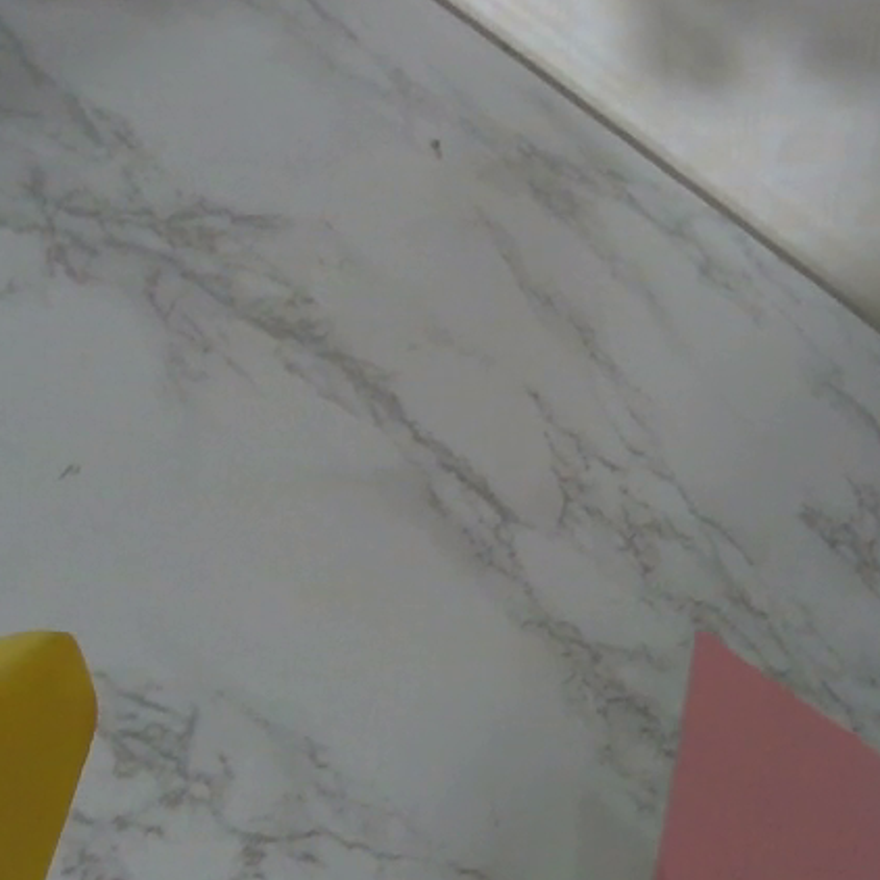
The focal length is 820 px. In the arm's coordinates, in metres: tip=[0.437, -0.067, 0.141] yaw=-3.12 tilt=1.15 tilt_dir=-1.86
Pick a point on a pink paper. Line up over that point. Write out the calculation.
Pink paper: pixel (793, 822)
Spot straight below the gripper: (179, 789)
Gap right in the image: about 0.219 m
Gap up in the image: about 0.005 m, after correcting for the viewing angle (in raw pixels, the point is below the landing spot)
Image right, in the arm's axes = (cos(yaw), sin(yaw)) = (cos(-3.12), sin(-3.12)) = (-1.000, -0.022)
Image up, in the arm's axes = (-sin(yaw), cos(yaw)) = (0.022, -1.000)
Move = gap right * image right + gap up * image up = 0.219 * (-1.000, -0.022) + 0.005 * (0.022, -1.000) = (-0.219, -0.010) m
Target = tip + move = (0.437, -0.067) + (-0.219, -0.010) = (0.218, -0.077) m
Length of the move = sqrt((-0.219)^2 + (-0.010)^2) = 0.219 m
Lined up already (within 0.02 m)? 0.219 >= 0.02, so no
